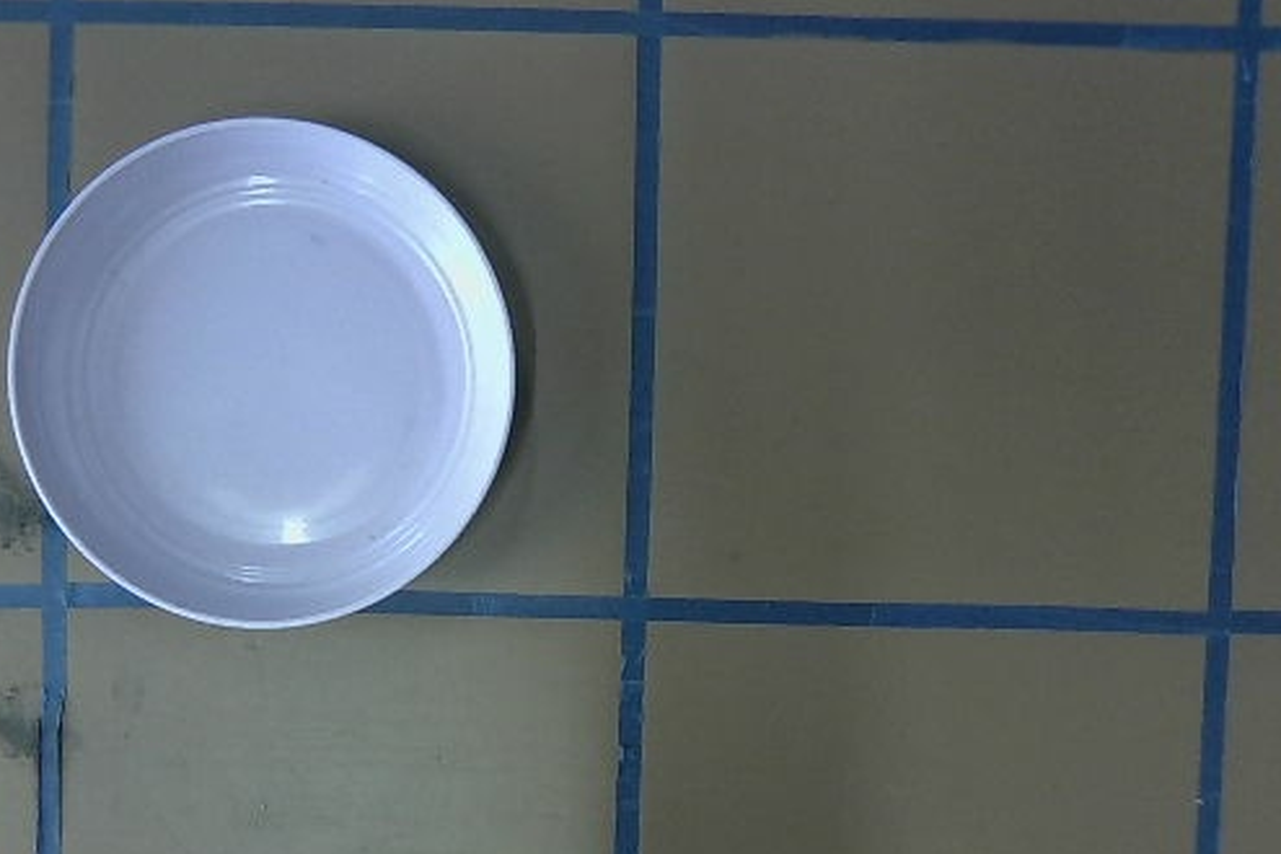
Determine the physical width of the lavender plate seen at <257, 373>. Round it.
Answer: 20 cm
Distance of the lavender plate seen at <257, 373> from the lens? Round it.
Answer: 49 cm
